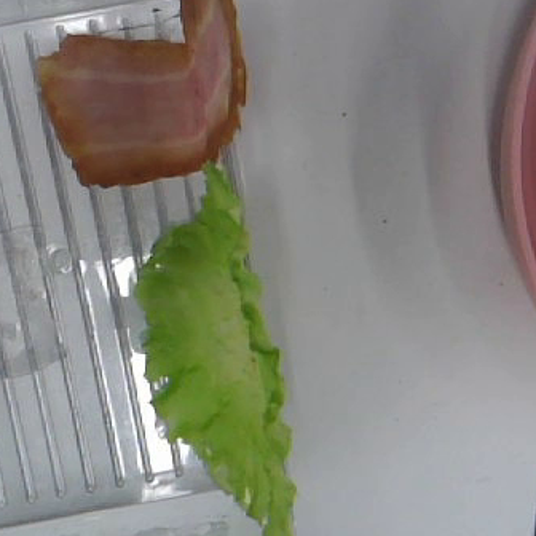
- Q: in the gripper's frame, how should the end effector translate to align with the bacon strip near (141, 110)?
- Jog 32 mm to the left and 46 mm up.
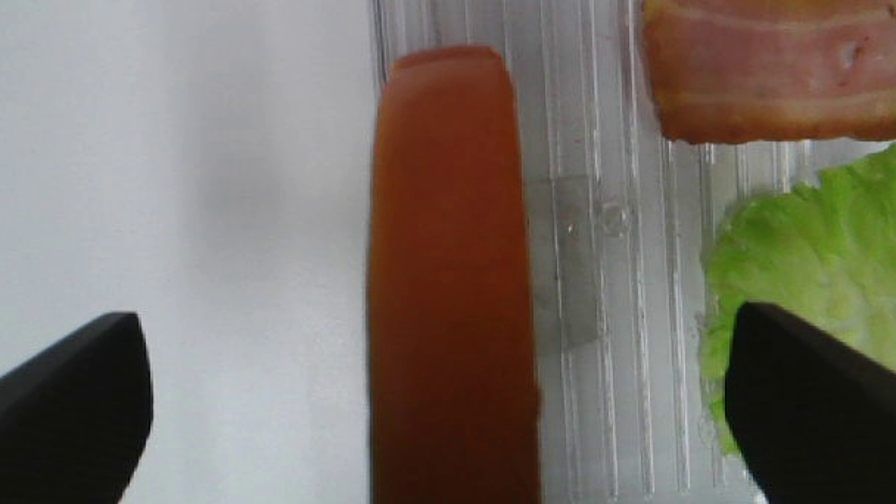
- Q: in the gripper's frame, how should the end effector translate to align with the bacon strip near (752, 61)?
- Jog 91 mm to the right and 27 mm up.
